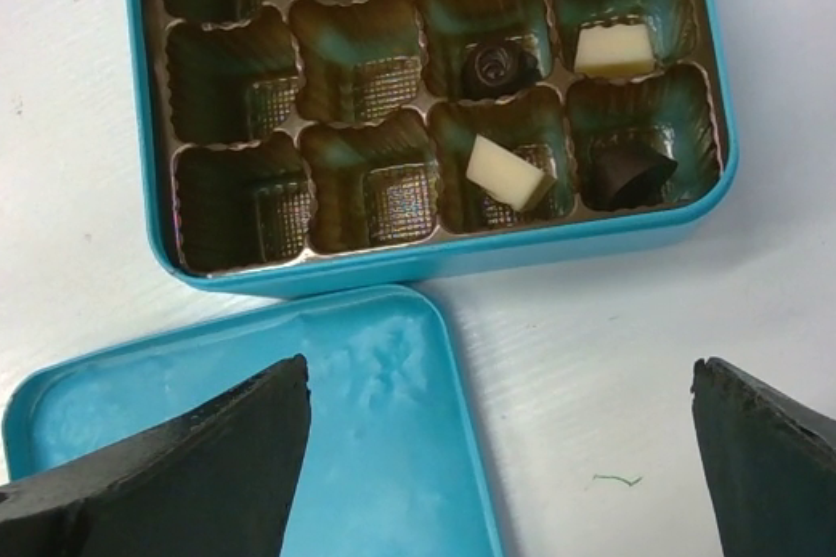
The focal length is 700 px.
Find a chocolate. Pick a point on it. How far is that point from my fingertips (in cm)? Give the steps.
Where the fingertips would meet: pixel (497, 373), depth ≈ 15.0 cm
Chocolate: pixel (634, 170), depth ≈ 22.1 cm
Ahead = object depth - fingertip depth = 22.1 - 15.0 = 7.1 cm
Right of the fingertips ≈ 4.3 cm
Down from the fingertips ≈ -5.6 cm
Distance = √(ahead² + right² + down²) = √(7.1² + 4.3² + (-5.6)²) = 10.0 cm
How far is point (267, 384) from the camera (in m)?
0.12
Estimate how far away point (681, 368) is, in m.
0.25
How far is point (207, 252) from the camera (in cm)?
23.0
